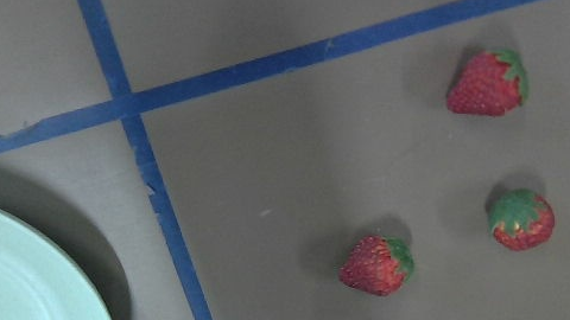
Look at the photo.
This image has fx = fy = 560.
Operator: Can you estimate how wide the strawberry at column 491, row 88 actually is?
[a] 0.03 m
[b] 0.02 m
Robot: [a] 0.03 m
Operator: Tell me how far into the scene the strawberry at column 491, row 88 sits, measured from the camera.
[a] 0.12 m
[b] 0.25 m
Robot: [b] 0.25 m
